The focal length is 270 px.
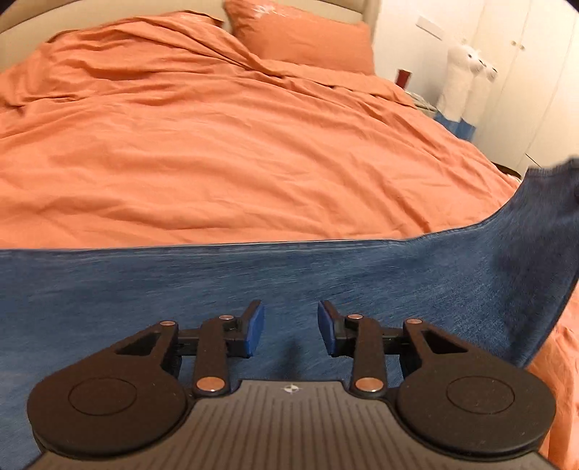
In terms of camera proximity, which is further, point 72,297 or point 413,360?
point 72,297

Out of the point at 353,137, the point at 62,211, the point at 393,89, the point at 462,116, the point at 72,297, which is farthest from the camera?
the point at 462,116

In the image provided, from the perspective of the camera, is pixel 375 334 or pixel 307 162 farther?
pixel 307 162

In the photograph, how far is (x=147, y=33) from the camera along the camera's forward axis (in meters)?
0.505

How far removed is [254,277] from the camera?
224mm

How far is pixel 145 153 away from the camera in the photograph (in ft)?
0.991

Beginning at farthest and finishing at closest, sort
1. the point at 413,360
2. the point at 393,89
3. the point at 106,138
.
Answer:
the point at 393,89
the point at 106,138
the point at 413,360

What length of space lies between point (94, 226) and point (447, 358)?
29.1cm

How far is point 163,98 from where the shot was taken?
0.437 metres

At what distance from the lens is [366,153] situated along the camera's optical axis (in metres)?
0.429

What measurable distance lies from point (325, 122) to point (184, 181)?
31.6cm

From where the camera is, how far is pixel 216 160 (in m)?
0.320

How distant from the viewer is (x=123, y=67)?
19.22 inches

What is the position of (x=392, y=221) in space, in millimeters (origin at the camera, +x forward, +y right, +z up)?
(320, 128, 23)

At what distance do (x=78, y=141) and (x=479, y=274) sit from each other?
0.597 m

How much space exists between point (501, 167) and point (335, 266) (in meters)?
2.065

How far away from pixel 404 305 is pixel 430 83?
1.975 metres

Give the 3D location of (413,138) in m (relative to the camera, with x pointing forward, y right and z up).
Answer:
(0.537, 0.278, 0.231)

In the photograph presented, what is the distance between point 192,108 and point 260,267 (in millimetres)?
373

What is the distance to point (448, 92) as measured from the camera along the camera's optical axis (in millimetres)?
1277

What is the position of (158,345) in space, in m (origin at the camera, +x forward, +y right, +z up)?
(0.075, -0.043, -0.034)

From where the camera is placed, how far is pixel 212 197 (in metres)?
0.280
